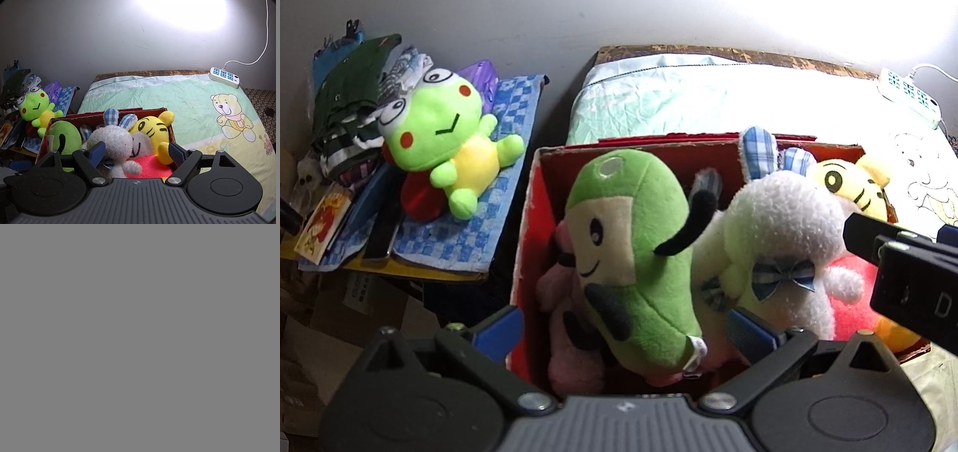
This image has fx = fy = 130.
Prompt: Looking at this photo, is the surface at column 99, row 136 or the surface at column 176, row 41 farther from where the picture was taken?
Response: The surface at column 176, row 41

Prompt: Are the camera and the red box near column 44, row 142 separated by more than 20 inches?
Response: No

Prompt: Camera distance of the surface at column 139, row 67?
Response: 26.1 inches

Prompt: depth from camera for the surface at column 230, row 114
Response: 16.1 inches

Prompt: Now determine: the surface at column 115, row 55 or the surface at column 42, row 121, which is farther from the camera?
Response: The surface at column 115, row 55

